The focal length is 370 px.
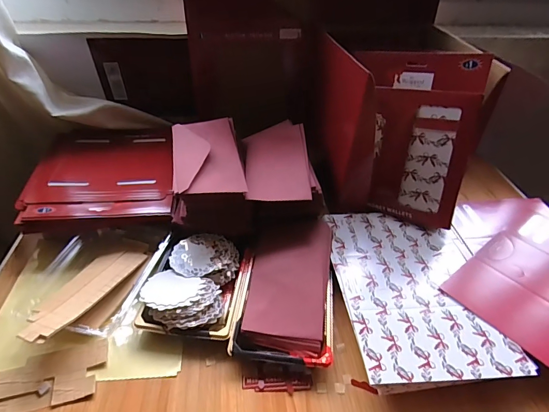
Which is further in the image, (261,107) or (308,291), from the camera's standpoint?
(261,107)

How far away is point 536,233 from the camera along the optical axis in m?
0.541

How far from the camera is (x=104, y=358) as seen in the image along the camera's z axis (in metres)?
0.411

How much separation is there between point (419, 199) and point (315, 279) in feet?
0.653

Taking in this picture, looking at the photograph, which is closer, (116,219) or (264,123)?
(116,219)

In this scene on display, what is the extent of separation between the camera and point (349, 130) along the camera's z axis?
52.4 cm

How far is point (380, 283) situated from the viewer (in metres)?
0.465

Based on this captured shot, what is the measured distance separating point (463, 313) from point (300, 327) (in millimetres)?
190

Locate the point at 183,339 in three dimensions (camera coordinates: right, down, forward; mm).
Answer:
(-105, 154, 427)

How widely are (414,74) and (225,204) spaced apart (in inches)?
13.01

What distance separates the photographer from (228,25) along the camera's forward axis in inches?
23.83

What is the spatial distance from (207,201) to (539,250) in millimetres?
469

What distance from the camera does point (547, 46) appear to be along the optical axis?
0.713 m

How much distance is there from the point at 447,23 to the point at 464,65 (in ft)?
1.059

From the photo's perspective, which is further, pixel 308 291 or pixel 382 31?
pixel 382 31

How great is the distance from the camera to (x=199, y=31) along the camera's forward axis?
607 mm

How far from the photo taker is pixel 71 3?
66.4 centimetres

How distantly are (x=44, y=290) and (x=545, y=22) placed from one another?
1039 mm

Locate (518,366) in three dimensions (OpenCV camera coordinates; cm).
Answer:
(25.2, 16.6, 38.3)

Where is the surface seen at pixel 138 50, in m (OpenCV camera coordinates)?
(-0.244, -0.278, 0.665)

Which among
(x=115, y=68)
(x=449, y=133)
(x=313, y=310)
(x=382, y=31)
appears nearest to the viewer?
(x=313, y=310)

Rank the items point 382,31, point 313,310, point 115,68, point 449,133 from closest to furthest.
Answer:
point 313,310, point 449,133, point 115,68, point 382,31

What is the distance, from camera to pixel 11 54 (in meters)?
0.551
